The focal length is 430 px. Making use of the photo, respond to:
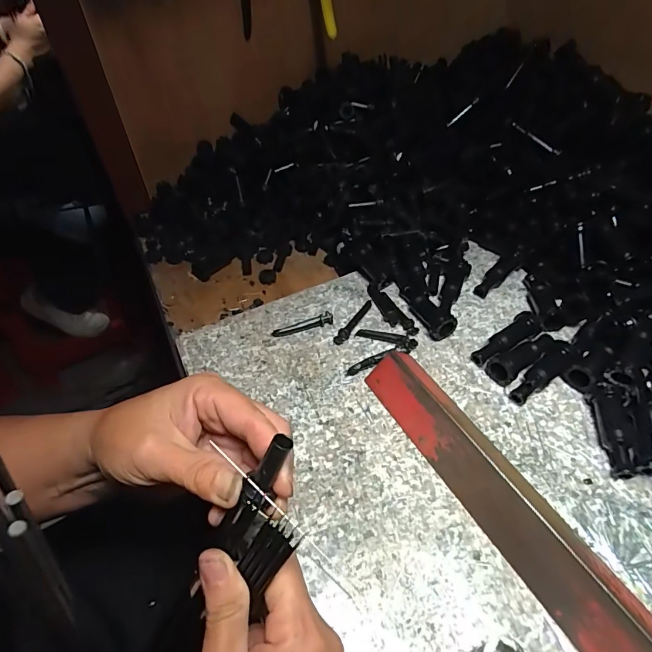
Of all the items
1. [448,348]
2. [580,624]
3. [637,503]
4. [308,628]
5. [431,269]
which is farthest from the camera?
[431,269]

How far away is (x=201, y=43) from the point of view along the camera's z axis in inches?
20.63

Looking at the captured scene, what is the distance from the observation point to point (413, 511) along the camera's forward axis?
296 millimetres

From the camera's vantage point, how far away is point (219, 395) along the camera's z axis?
225mm

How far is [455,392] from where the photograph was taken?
360mm

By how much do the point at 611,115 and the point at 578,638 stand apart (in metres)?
0.505

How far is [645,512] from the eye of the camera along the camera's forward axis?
0.976 ft

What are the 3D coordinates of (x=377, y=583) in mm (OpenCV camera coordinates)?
(31, 160, 268)

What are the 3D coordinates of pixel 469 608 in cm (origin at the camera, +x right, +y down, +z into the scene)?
(8.5, 16.9, 26.0)

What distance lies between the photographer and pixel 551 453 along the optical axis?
0.325m

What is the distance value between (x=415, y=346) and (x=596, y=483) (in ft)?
0.533

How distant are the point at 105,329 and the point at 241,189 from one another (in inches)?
38.82

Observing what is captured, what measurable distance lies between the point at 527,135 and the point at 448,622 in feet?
1.658

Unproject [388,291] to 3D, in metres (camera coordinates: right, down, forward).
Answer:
(0.063, -0.035, 0.443)

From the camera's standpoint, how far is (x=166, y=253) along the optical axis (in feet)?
1.723

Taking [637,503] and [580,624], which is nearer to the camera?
[580,624]

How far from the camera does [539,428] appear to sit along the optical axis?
13.33 inches

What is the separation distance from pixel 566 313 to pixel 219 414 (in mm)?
323

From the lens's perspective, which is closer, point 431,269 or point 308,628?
point 308,628

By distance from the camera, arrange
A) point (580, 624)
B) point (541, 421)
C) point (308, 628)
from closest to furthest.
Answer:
1. point (308, 628)
2. point (580, 624)
3. point (541, 421)

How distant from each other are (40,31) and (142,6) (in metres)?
0.682

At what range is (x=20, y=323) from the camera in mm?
1238

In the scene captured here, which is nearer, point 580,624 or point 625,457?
point 580,624
